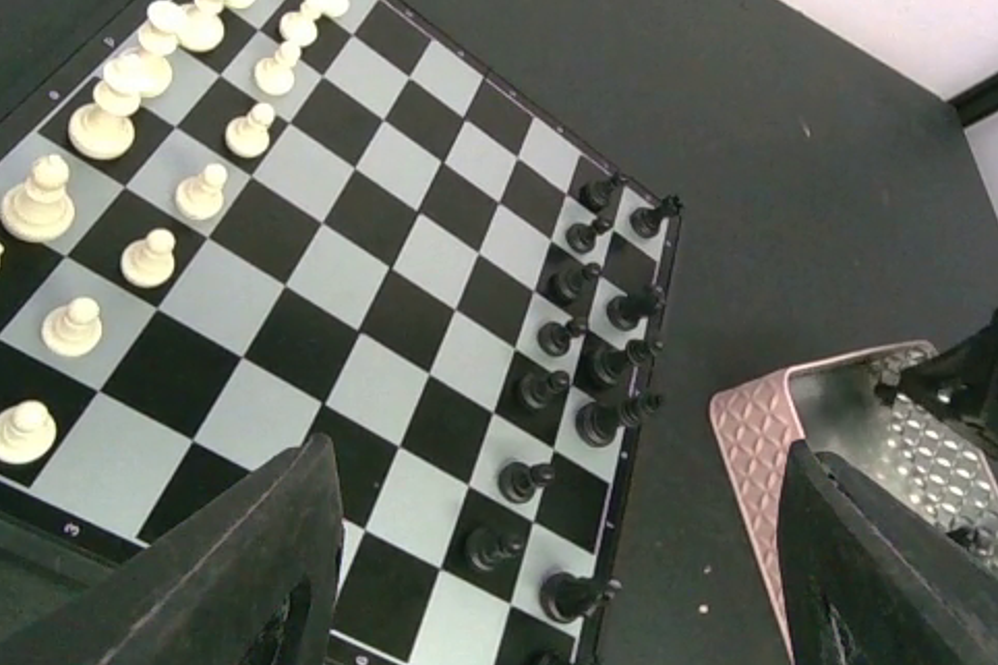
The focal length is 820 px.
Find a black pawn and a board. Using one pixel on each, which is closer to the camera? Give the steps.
Black pawn: pixel (599, 423), depth ≈ 34.5 cm
Board: pixel (363, 301), depth ≈ 31.1 cm
Depths: 31.1 < 34.5
Closer to the camera: board
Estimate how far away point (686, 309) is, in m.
0.451
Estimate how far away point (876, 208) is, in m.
0.650
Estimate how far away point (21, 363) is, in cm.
23.3
